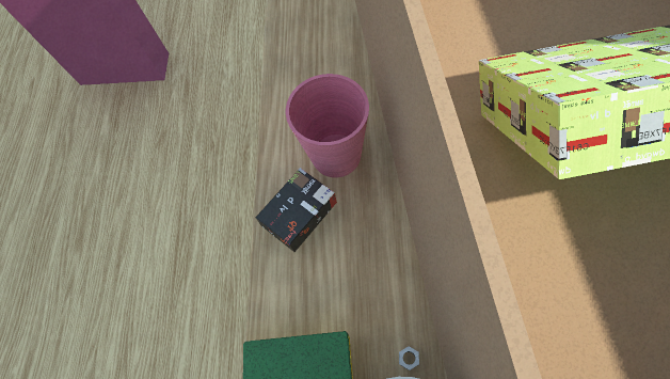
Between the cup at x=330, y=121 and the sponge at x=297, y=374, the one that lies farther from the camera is the cup.
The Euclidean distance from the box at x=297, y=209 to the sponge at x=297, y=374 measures five inches.
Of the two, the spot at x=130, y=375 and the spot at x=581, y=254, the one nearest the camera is the spot at x=581, y=254.
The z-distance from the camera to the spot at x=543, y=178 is eighteen inches.
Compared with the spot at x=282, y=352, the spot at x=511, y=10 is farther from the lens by six inches.
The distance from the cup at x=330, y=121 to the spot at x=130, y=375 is forty-six inches.
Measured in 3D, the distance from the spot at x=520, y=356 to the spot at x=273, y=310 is eleven inches.
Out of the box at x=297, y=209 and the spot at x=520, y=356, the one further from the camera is the box at x=297, y=209.
